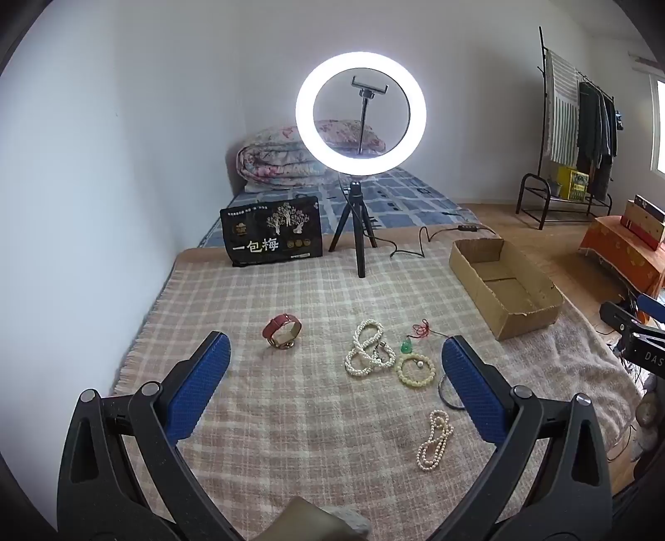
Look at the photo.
> Range to the surface at <211, 67> (centimeters)?
77 cm
> Range to the surface at <460, 169> (centimeters)?
178 cm
> Range to the surface at <498, 153> (centimeters)?
170 cm
